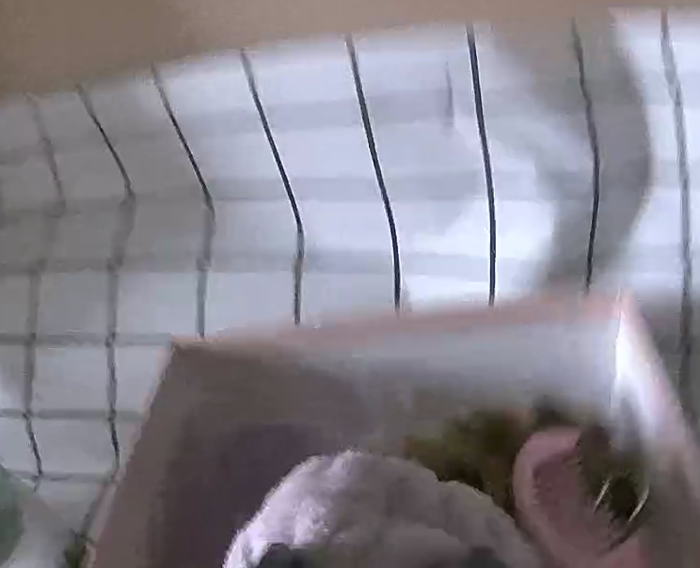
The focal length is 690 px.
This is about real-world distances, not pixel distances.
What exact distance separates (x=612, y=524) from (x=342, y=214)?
187mm

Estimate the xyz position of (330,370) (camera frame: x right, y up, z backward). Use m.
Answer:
(-0.008, -0.037, -0.305)

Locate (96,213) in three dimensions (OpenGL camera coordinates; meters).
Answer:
(-0.141, 0.043, -0.380)

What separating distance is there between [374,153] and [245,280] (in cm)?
9.4

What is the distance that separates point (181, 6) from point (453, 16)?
126 mm

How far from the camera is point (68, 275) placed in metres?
0.366

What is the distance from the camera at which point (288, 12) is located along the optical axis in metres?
0.306

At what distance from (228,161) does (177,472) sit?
0.151m

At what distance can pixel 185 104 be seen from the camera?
0.331m

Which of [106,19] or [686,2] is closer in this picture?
[686,2]

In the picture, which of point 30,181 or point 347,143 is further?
point 30,181

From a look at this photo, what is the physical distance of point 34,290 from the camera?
1.208 feet

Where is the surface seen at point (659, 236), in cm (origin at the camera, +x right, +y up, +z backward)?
(14.2, 2.5, -30.7)

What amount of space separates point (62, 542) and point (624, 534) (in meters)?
0.224

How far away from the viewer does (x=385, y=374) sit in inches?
11.93

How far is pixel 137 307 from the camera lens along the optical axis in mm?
356

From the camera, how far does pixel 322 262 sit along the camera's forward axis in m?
0.354

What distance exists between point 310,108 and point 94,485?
8.40 inches

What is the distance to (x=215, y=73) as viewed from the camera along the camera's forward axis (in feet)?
1.039

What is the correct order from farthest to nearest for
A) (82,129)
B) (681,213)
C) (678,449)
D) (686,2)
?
(82,129), (681,213), (686,2), (678,449)

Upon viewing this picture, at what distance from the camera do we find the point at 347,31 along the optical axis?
0.304 m

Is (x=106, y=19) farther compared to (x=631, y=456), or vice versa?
(x=106, y=19)

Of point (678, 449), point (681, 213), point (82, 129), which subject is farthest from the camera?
point (82, 129)
